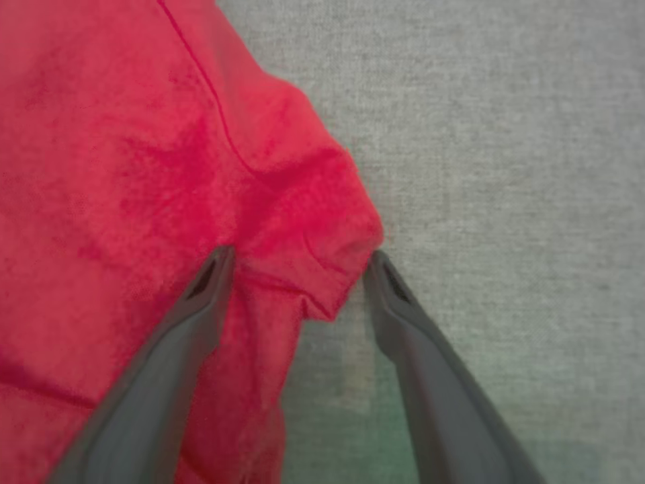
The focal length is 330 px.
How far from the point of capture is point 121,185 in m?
0.11

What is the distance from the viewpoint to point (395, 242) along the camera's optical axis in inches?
3.94

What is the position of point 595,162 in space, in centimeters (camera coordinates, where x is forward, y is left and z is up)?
(10.2, -8.3, 2.4)

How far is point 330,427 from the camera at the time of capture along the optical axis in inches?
3.77

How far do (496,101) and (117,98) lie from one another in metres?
0.13

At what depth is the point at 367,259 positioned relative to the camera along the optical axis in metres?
0.10

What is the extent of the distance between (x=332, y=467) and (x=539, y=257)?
0.281 ft

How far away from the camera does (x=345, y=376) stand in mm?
97

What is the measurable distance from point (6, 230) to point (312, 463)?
129 mm

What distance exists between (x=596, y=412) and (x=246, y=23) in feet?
0.54

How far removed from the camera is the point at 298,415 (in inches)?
3.79

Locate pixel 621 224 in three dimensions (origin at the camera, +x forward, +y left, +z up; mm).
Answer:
(100, -88, 5)

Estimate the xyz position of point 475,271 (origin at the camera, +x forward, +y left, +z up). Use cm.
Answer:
(9.9, -4.4, -0.9)

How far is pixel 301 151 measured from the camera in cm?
9.8

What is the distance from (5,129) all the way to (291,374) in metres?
0.14

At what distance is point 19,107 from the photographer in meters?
0.11

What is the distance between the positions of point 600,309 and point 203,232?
0.395 ft

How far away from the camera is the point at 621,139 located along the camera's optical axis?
10.3 cm
